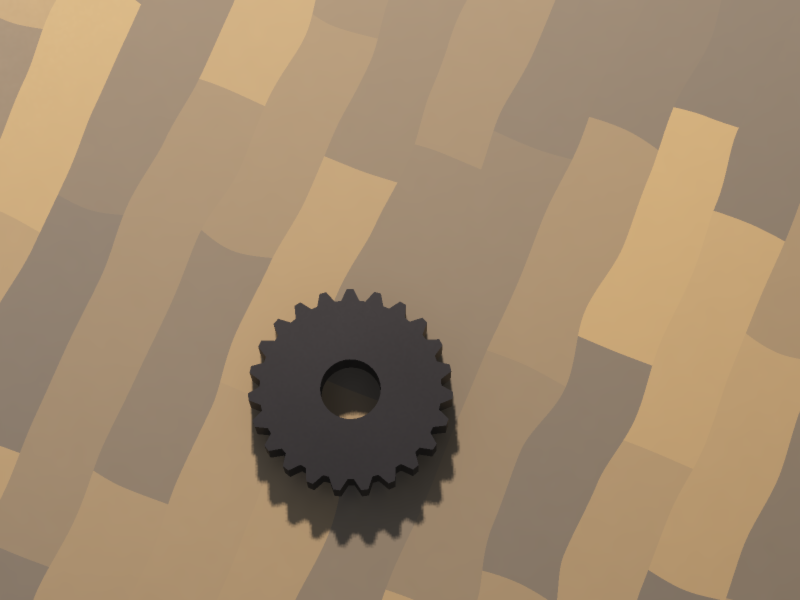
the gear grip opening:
4.4 centimeters
